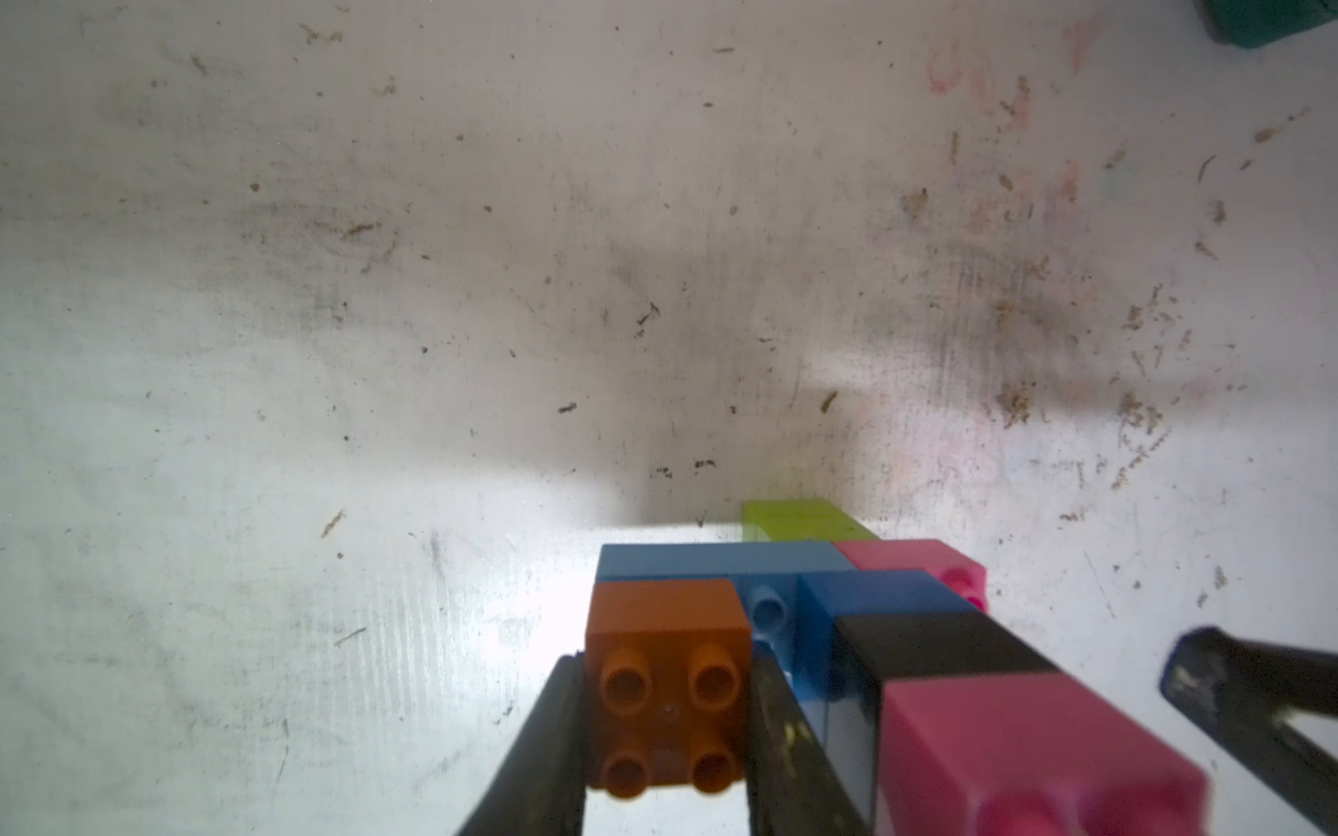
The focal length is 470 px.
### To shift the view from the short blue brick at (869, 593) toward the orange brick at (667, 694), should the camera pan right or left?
Left

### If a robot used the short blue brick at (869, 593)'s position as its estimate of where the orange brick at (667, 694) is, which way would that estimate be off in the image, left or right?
Right

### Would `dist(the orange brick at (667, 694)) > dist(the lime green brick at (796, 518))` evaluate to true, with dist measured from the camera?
No

